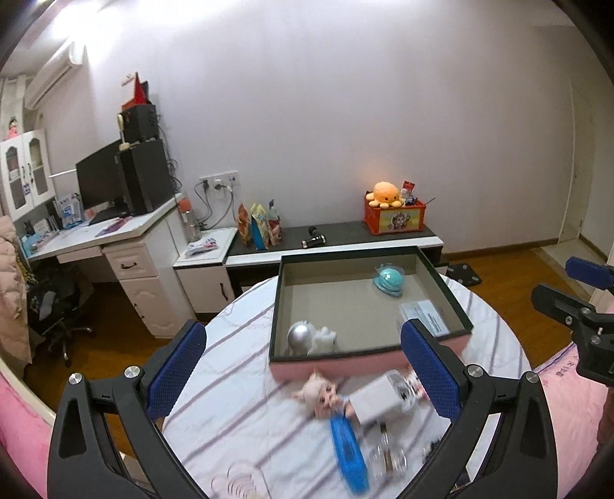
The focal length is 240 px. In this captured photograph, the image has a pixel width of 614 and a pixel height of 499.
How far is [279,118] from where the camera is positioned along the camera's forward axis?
1140 mm

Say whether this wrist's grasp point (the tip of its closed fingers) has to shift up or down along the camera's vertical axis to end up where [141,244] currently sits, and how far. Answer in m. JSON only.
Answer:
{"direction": "up", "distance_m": 0.073}

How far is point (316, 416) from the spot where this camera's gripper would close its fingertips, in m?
0.195

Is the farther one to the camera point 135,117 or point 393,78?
point 393,78

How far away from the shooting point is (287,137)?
119.7cm

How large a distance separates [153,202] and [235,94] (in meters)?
0.728

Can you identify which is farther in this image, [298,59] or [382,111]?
[382,111]

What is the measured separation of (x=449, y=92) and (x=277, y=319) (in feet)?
5.364

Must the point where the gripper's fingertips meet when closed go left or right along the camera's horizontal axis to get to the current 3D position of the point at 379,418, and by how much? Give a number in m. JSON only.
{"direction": "right", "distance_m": 0.087}

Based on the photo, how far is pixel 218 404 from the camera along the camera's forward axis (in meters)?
0.252

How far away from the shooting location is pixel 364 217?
1449 mm

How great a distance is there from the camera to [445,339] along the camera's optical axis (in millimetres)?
253

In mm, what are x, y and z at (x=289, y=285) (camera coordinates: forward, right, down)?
(463, -23, 65)

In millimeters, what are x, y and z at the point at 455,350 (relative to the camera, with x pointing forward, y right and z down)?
(267, 223, 140)

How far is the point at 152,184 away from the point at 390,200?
127.3 cm

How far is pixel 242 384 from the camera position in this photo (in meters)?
0.281

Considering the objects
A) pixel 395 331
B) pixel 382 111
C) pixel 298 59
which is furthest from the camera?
pixel 382 111

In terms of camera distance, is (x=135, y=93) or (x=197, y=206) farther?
(x=197, y=206)

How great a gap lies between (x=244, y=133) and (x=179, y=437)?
133.3 cm

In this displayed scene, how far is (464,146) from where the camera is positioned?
1.199 meters

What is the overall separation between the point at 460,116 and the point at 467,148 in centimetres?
23.2

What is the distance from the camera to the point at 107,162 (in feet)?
3.310

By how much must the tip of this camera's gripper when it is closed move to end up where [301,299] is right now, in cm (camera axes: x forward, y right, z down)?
(29.4, 0.2, 5.1)

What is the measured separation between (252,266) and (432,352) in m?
1.122

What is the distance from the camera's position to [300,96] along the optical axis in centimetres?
108.2

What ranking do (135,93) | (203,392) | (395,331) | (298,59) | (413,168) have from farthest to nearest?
(413,168), (298,59), (135,93), (395,331), (203,392)

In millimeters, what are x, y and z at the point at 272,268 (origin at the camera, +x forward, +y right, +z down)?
(1171, -141, 78)
